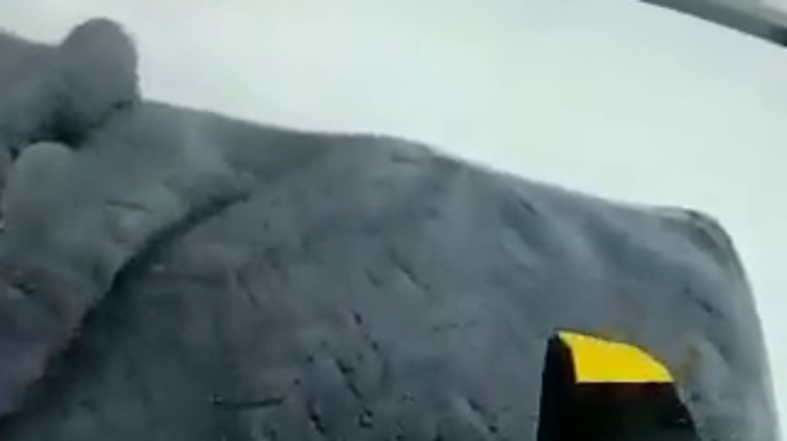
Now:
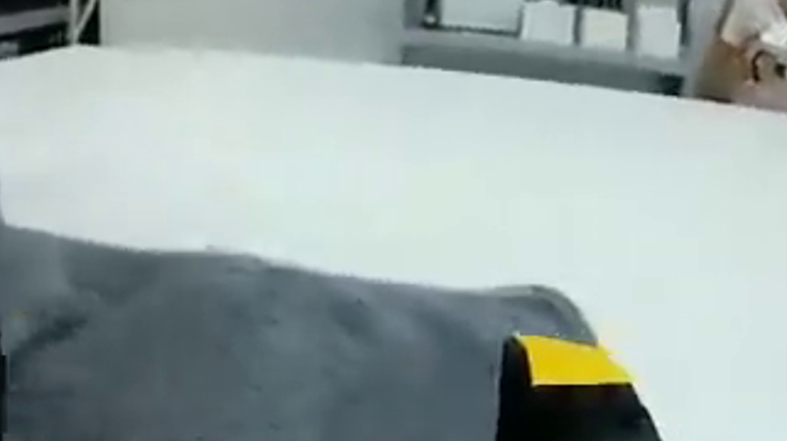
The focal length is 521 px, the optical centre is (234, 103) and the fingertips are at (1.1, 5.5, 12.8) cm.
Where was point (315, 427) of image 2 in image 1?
[486, 333]
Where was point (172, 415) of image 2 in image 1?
[339, 306]
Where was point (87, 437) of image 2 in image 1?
[246, 323]
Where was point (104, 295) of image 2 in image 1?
[259, 176]
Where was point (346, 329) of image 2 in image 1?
[513, 230]
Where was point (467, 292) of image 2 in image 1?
[629, 207]
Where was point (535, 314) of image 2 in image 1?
[695, 243]
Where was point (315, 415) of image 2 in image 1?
[485, 319]
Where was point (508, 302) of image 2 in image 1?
[668, 224]
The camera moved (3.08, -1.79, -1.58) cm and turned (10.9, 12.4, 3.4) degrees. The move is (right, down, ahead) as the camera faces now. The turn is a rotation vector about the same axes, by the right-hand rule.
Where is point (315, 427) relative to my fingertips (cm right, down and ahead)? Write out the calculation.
In image 1: (486, 333)
Lens distortion: too large to triangulate
Depth ~ 17.0 cm
Right of the camera ~ 3.1 cm
Down from the camera ~ 12.4 cm
From the fingertips = (right, down, depth) - fingertips = (3.1, 12.4, 17.0) - (1.1, 5.5, 12.8) = (2.0, 6.9, 4.2) cm
Is that point where the fingertips would close? no
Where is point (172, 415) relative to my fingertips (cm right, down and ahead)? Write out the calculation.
In image 1: (339, 306)
Lens distortion: too large to triangulate
Depth ~ 17.7 cm
Right of the camera ~ -2.4 cm
Down from the camera ~ 12.3 cm
From the fingertips = (right, down, depth) - fingertips = (-2.4, 12.3, 17.7) - (1.1, 5.5, 12.8) = (-3.5, 6.8, 4.9) cm
Is that point where the fingertips would close? no
